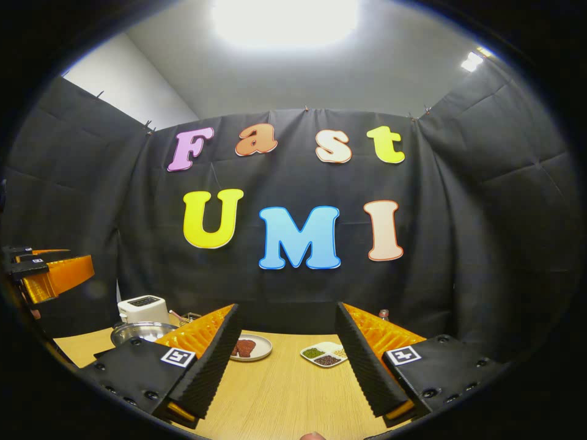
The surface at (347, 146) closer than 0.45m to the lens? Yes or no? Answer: no
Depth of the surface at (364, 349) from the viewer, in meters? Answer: Close to 0.075m.
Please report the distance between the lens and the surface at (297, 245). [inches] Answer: Maybe 32.7in.
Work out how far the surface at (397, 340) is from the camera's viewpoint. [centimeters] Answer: Estimated at 7.8cm.
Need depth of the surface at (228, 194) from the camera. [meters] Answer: The camera is 0.908m from the surface at (228, 194).
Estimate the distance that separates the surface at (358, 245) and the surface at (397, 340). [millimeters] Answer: Roughly 774mm.
